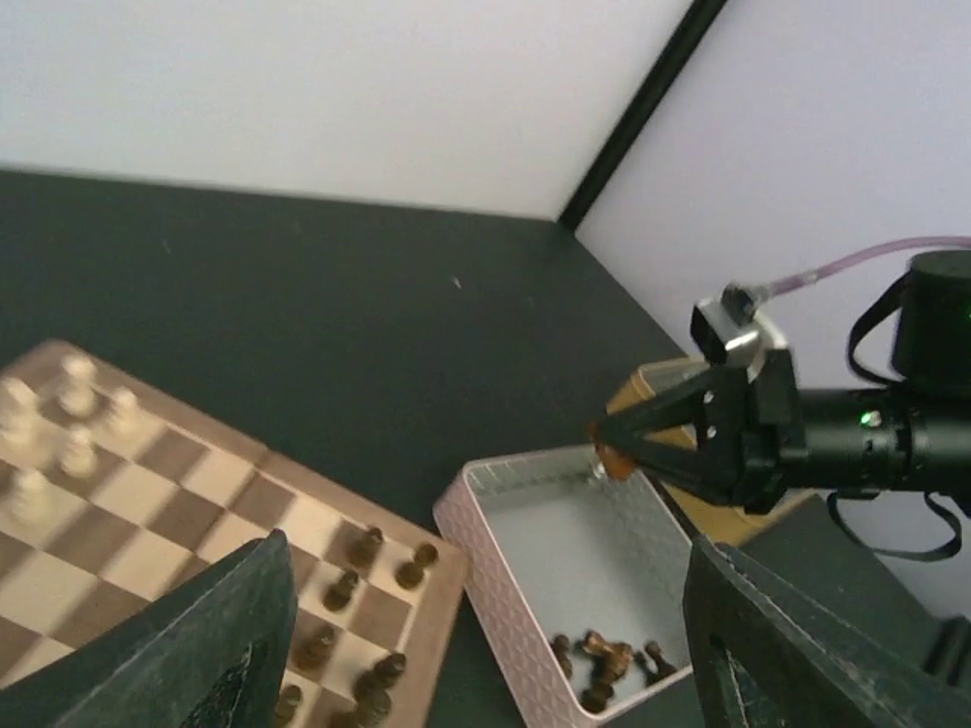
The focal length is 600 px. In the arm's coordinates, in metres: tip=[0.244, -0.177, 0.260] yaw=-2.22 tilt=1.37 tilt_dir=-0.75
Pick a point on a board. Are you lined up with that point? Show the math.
Board: pixel (184, 489)
Going straight down, the gripper lands: below the picture
Gap right in the picture ≈ -0.072 m
Gap up in the picture ≈ 0.156 m
Picture right, in the arm's axes = (cos(yaw), sin(yaw)) = (cos(-2.22), sin(-2.22)) = (-0.605, -0.797)
Picture up, in the arm's axes = (-sin(yaw), cos(yaw)) = (0.797, -0.605)
Move = gap right × picture right + gap up × picture up = -0.072 × (-0.605, -0.797) + 0.156 × (0.797, -0.605) = (0.168, -0.037) m
Goal = tip + move = (0.244, -0.177) + (0.168, -0.037) = (0.412, -0.214) m
Distance to move = √(0.168² + (-0.037)²) = 0.172 m
Lined up (within 0.02 m)? 0.172 ≥ 0.02, so no
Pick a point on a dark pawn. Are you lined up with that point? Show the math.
Dark pawn: pixel (339, 595)
Going straight down, the gripper lands: below the picture
Gap right in the picture ≈ 0.023 m
Gap up in the picture ≈ 0.115 m
Picture right, in the arm's axes = (cos(yaw), sin(yaw)) = (cos(-2.22), sin(-2.22)) = (-0.605, -0.797)
Picture up, in the arm's axes = (-sin(yaw), cos(yaw)) = (0.797, -0.605)
Move = gap right × picture right + gap up × picture up = 0.023 × (-0.605, -0.797) + 0.115 × (0.797, -0.605) = (0.078, -0.088) m
Goal = tip + move = (0.244, -0.177) + (0.078, -0.088) = (0.322, -0.265) m
Distance to move = √(0.078² + (-0.088)²) = 0.118 m
Lined up (within 0.02 m)? 0.118 ≥ 0.02, so no
